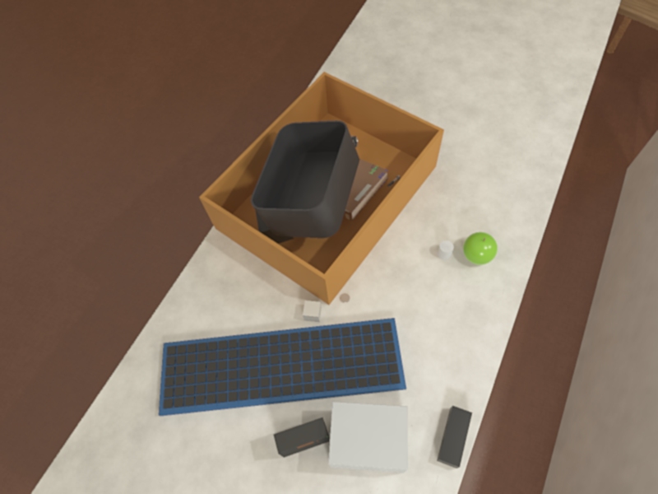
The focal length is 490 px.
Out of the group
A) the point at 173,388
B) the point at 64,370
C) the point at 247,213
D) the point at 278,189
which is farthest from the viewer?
the point at 64,370

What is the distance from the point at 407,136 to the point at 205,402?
2.192 ft

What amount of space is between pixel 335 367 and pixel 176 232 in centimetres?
118.5

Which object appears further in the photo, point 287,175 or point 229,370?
point 287,175

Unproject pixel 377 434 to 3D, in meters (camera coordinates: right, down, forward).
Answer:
(0.074, 0.287, 0.745)

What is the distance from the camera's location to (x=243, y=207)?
1.052 meters

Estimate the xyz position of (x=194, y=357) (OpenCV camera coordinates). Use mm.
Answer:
(-245, 201, 886)

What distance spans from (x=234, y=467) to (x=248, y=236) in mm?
402

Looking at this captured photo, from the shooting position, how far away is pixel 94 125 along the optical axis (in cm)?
213.8

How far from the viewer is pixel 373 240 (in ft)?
3.147

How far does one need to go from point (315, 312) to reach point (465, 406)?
0.307m

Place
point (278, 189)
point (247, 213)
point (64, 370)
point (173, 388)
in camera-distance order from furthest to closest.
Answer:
point (64, 370), point (247, 213), point (278, 189), point (173, 388)

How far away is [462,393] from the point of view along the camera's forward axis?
0.846 m

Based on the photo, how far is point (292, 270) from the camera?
2.993 ft

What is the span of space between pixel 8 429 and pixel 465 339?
1.480m

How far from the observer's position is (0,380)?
1.618 m

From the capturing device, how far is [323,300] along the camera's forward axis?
3.075ft

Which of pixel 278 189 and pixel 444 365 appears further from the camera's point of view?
pixel 278 189

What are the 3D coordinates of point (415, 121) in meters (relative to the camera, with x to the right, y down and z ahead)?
(0.177, -0.257, 0.995)

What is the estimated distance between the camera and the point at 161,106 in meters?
2.170

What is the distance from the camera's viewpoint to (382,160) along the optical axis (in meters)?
1.090

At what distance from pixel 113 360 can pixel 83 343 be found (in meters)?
0.130

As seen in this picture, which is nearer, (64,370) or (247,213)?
(247,213)
